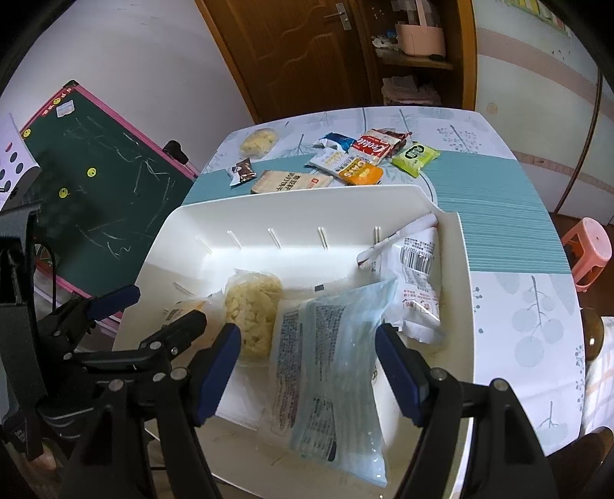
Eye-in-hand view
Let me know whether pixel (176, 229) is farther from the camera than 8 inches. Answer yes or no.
yes

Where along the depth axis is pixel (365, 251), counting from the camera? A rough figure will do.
Around 10 inches.

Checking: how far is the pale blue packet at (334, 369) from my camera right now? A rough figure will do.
Maybe 5 inches.

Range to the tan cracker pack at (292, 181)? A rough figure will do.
13 inches or so.

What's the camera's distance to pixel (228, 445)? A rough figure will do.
Around 6 inches.

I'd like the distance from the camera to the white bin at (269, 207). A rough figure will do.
About 9 inches.

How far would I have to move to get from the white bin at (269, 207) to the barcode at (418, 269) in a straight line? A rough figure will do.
approx 6 inches

